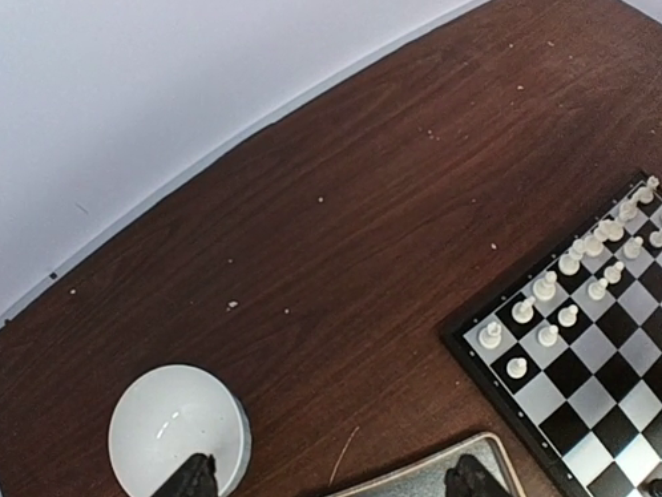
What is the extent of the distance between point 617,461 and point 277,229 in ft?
1.243

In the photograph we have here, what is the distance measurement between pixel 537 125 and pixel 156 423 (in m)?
0.488

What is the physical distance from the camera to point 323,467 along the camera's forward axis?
334mm

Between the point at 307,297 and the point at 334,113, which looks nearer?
the point at 307,297

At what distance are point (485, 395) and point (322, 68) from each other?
433 mm

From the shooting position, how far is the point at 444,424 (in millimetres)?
333

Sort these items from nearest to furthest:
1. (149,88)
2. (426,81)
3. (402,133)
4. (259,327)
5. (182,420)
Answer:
(182,420) < (259,327) < (149,88) < (402,133) < (426,81)

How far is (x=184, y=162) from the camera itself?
525 millimetres

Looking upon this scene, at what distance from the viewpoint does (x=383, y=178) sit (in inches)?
18.01

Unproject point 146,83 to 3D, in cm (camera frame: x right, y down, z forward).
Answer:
(-19.5, -17.5, 42.6)

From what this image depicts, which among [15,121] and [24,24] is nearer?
[24,24]

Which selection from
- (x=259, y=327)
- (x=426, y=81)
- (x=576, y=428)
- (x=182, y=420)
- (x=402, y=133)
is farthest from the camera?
(x=426, y=81)

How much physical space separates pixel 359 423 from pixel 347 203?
0.215 meters

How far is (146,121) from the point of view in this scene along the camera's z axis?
0.457 meters

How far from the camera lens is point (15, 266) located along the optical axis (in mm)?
461

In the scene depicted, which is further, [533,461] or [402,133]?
[402,133]

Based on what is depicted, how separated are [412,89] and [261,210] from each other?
23.5cm

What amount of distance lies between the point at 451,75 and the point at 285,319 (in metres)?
0.358

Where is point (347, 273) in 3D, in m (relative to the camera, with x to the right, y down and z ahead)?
(0.015, 0.023, 0.415)

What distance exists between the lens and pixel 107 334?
1.418 feet

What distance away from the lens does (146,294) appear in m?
0.446

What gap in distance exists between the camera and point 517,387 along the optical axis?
12.57 inches

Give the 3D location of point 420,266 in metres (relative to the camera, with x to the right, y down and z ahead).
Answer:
(0.082, 0.016, 0.403)
